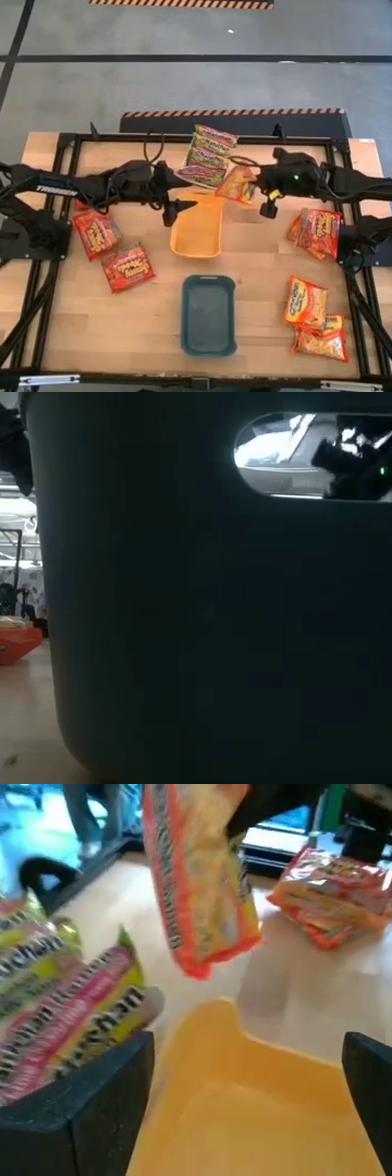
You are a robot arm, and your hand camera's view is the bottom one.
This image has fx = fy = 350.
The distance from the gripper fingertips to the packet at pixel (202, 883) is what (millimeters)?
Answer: 147
